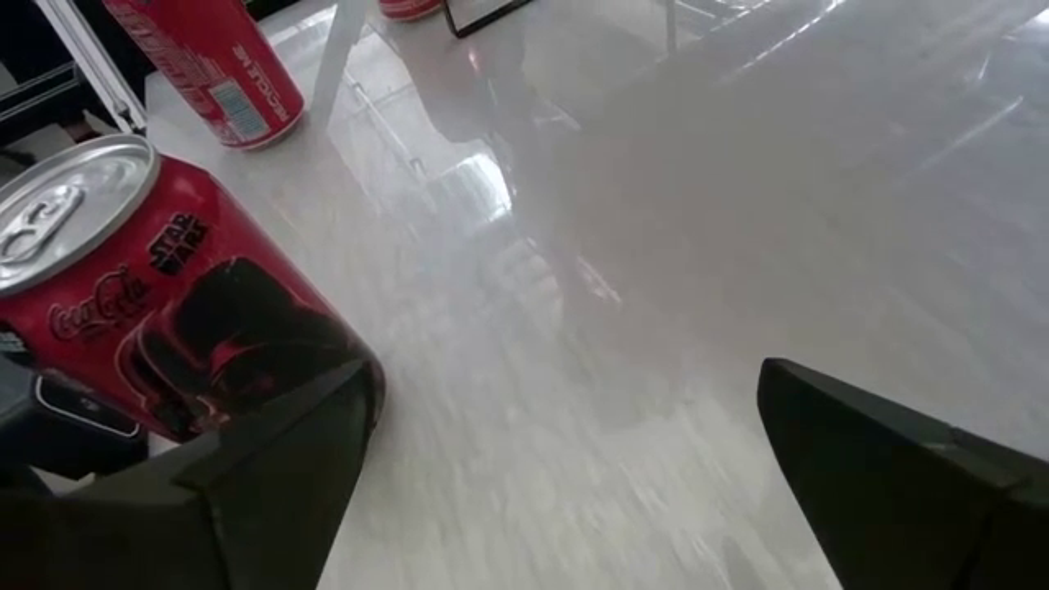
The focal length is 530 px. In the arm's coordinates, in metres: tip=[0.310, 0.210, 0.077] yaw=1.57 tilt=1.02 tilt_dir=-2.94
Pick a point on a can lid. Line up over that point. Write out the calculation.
Can lid: at (74, 197)
Going straight down, the gripper lands at: (636, 493)
Gap right in the picture ≈ -0.109 m
Gap up in the picture ≈ 0.043 m
Picture right, in the arm's axes = (cos(yaw), sin(yaw)) = (cos(1.57), sin(1.57)) = (0.001, 1.000)
Picture up, in the arm's axes = (-sin(yaw), cos(yaw)) = (-1.000, 0.001)
Move = gap right × picture right + gap up × picture up = -0.109 × (0.001, 1.000) + 0.043 × (-1.000, 0.001) = (-0.043, -0.109) m
Goal = tip + move = (0.310, 0.210) + (-0.043, -0.109) = (0.267, 0.101) m
Distance to move = √((-0.043)² + (-0.109)²) = 0.117 m
Already lined up (within 0.02 m)? 0.117 ≥ 0.02, so no
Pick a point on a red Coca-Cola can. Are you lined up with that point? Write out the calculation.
Red Coca-Cola can: at (161, 308)
Going straight down, the gripper lands at: (636, 493)
Gap right in the picture ≈ -0.092 m
Gap up in the picture ≈ 0.020 m
Picture right, in the arm's axes = (cos(yaw), sin(yaw)) = (cos(1.57), sin(1.57)) = (0.001, 1.000)
Picture up, in the arm's axes = (-sin(yaw), cos(yaw)) = (-1.000, 0.001)
Move = gap right × picture right + gap up × picture up = -0.092 × (0.001, 1.000) + 0.020 × (-1.000, 0.001) = (-0.020, -0.092) m
Goal = tip + move = (0.310, 0.210) + (-0.020, -0.092) = (0.290, 0.118) m
Distance to move = √((-0.020)² + (-0.092)²) = 0.094 m
Lined up (within 0.02 m)? 0.094 ≥ 0.02, so no
